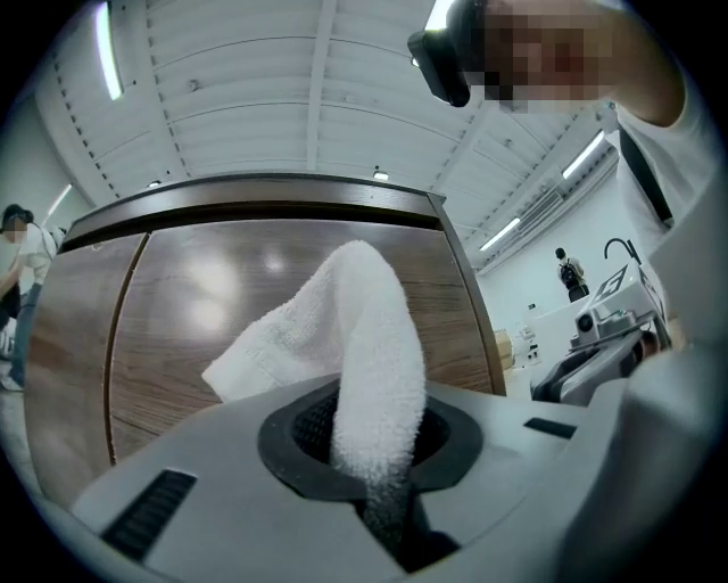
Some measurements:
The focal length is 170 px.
distance from camera to point (393, 214), in millimetres? Number only. 213
distance from camera to point (465, 145), in millimetres? Number only. 1893
distance from camera to point (421, 198), in millimetres? Number only. 238
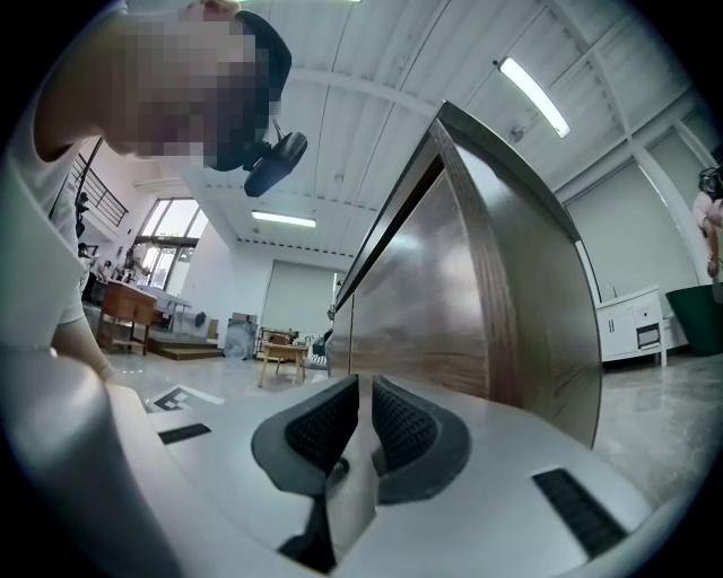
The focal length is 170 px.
distance from camera to point (238, 191), in millimetres? Number only. 2636
distance from camera to point (272, 367), in millimetres? Number only. 3004
distance from camera to point (488, 322), in millimetres? Number only. 90
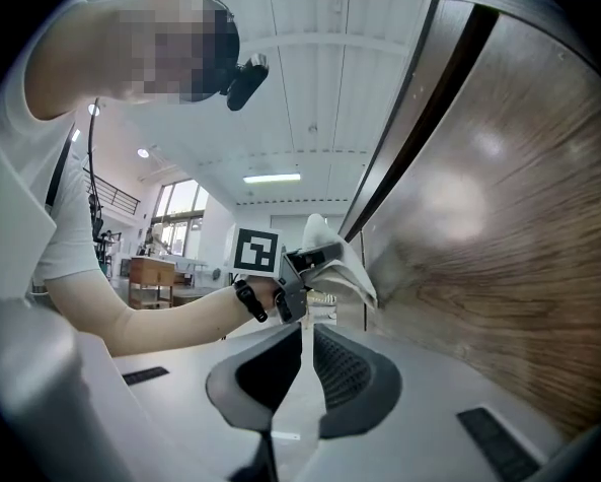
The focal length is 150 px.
distance from camera to point (217, 328), in millimetres? Number only. 197
distance from camera to point (279, 195), in millimetres? Number only. 4639
distance from camera to point (231, 173), in millimetres? Number only. 3536
